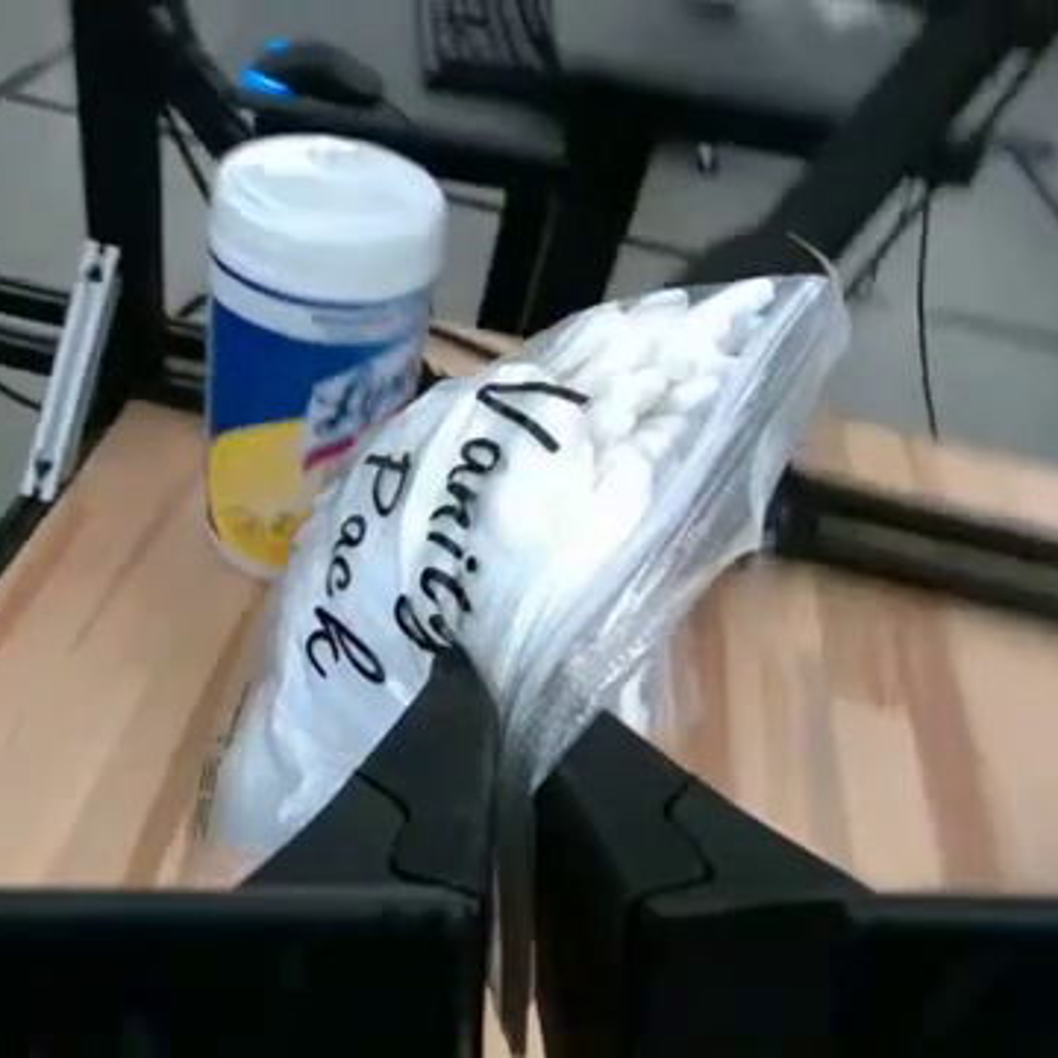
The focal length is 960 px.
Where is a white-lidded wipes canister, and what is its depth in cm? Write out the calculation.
Pixel: (312, 339)
Opposite edges: (206, 353), (421, 358)
Span in the image = √((421 - 206)² + (358 - 353)²) = 215 px
Physical span ≈ 9.9 cm
Depth = focal length · physical span / span in the image = 960 · 9.9 / 215 = 44.2 cm
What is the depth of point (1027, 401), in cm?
245.3
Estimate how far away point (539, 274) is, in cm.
97.8
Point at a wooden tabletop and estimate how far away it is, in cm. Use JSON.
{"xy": [877, 692], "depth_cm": 53.1}
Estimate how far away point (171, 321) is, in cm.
61.2
